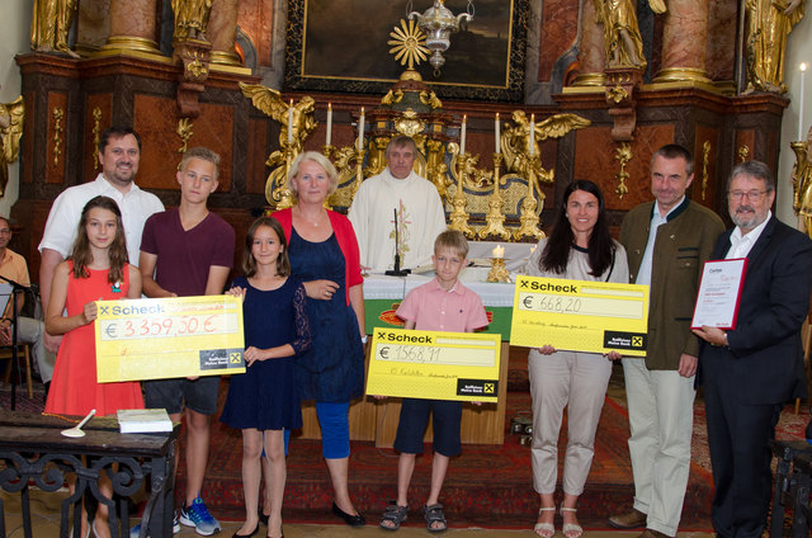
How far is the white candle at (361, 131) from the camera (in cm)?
707.2
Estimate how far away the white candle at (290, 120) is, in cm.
662.5
